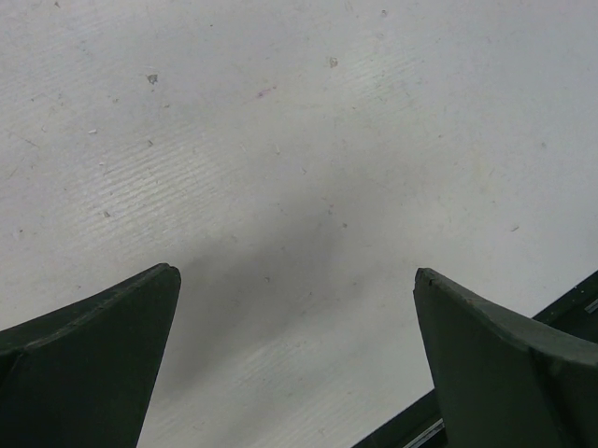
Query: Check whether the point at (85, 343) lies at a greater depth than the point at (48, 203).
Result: No
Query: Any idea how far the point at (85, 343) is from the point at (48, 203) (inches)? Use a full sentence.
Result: The distance of the point at (85, 343) from the point at (48, 203) is about 4.9 in.
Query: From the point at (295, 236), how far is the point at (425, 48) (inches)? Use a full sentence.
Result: As the crow flies, the point at (295, 236) to the point at (425, 48) is 5.3 in.
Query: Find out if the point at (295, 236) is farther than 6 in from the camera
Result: Yes
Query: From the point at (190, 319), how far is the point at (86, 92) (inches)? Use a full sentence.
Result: The distance from the point at (190, 319) to the point at (86, 92) is 4.7 in.
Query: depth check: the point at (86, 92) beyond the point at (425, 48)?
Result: No
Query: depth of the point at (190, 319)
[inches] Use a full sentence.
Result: By my estimate, the point at (190, 319) is 8.0 in from the camera.
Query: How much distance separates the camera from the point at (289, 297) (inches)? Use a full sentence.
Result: Along the camera's viewing axis, the point at (289, 297) is 8.4 in out.
